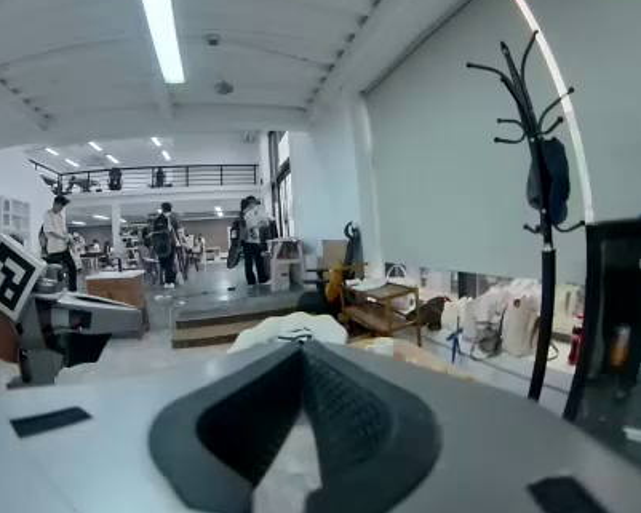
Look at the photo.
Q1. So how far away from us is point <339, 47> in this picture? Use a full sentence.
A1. The picture puts point <339, 47> at a depth of 1.87 m.

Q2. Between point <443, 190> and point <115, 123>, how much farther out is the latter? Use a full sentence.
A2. Point <115, 123> sits deeper in the scene than point <443, 190>, by 0.63 m.

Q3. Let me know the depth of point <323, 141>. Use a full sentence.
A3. Measured from the camera, point <323, 141> is 2.91 m away.

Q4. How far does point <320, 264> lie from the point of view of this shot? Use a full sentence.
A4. Measured from the camera, point <320, 264> is 3.46 m away.

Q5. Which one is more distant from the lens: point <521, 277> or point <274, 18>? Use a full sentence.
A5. When point <521, 277> and point <274, 18> are compared by camera distance, the farther is point <274, 18>.

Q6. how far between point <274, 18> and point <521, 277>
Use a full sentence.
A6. The estimated distance from point <521, 277> to point <274, 18> is 2.60 m.

